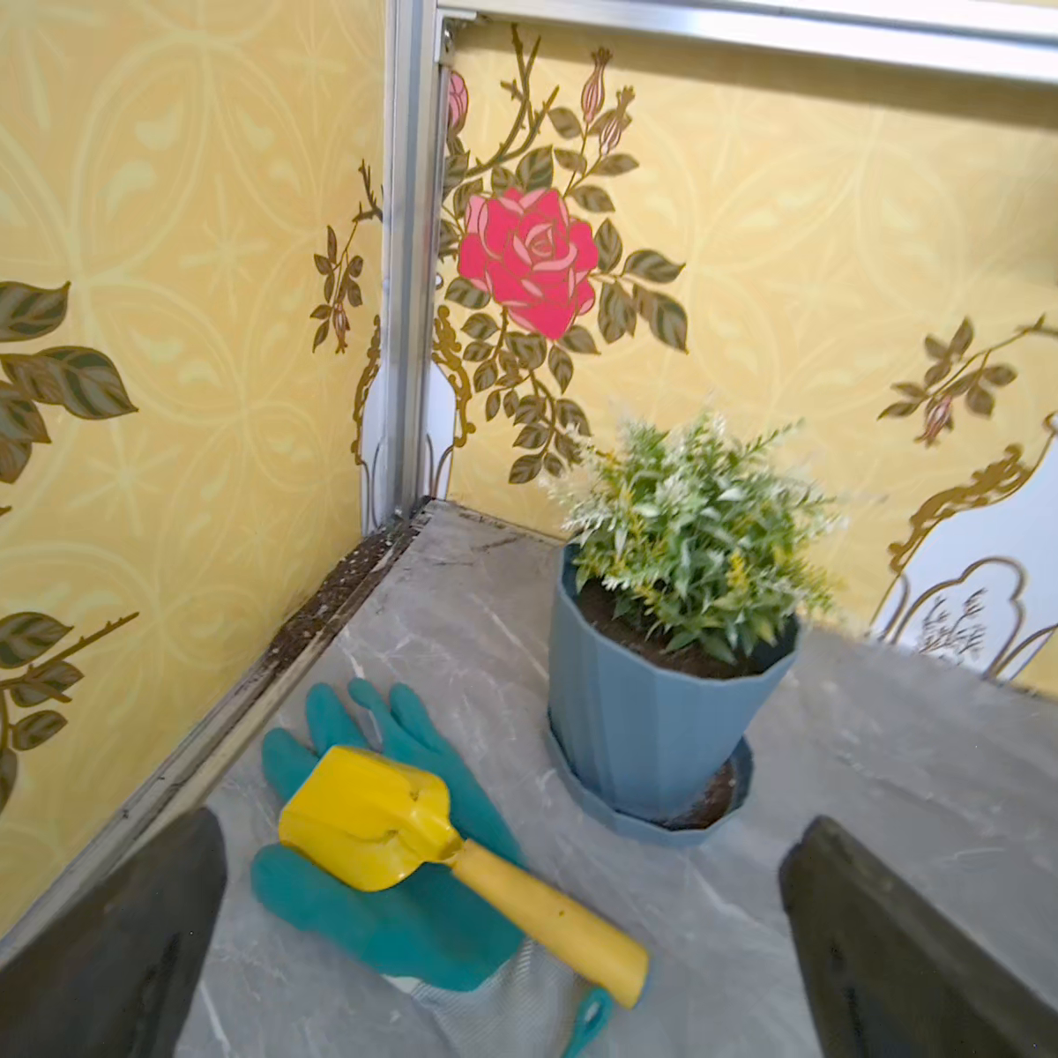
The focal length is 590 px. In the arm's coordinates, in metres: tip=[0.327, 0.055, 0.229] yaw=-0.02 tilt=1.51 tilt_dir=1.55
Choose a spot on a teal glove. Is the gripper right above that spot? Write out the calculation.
Teal glove: pixel (374, 916)
Where the gripper would land: below the picture
Error right in the picture ≈ -0.032 m
Error up in the picture ≈ 0.092 m
Picture right, in the arm's axes = (cos(yaw), sin(yaw)) = (cos(-0.02), sin(-0.02)) = (1.000, -0.020)
Picture up, in the arm's axes = (-sin(yaw), cos(yaw)) = (0.020, 1.000)
Move = error right × picture right + error up × picture up = -0.032 × (1.000, -0.020) + 0.092 × (0.020, 1.000) = (-0.030, 0.093) m
Target = tip + move = (0.327, 0.055) + (-0.030, 0.093) = (0.297, 0.148) m
Distance to move = √((-0.030)² + 0.093²) = 0.098 m
Lined up (within 0.02 m)? 0.098 ≥ 0.02, so no
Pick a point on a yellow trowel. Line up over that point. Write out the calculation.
Yellow trowel: pixel (367, 817)
Where the gripper would land: below the picture
Error right in the picture ≈ -0.042 m
Error up in the picture ≈ 0.131 m
Picture right, in the arm's axes = (cos(yaw), sin(yaw)) = (cos(-0.02), sin(-0.02)) = (1.000, -0.020)
Picture up, in the arm's axes = (-sin(yaw), cos(yaw)) = (0.020, 1.000)
Move = error right × picture right + error up × picture up = -0.042 × (1.000, -0.020) + 0.131 × (0.020, 1.000) = (-0.039, 0.132) m
Target = tip + move = (0.327, 0.055) + (-0.039, 0.132) = (0.288, 0.187) m
Distance to move = √((-0.039)² + 0.132²) = 0.138 m
Already lined up (within 0.02 m)? 0.138 ≥ 0.02, so no
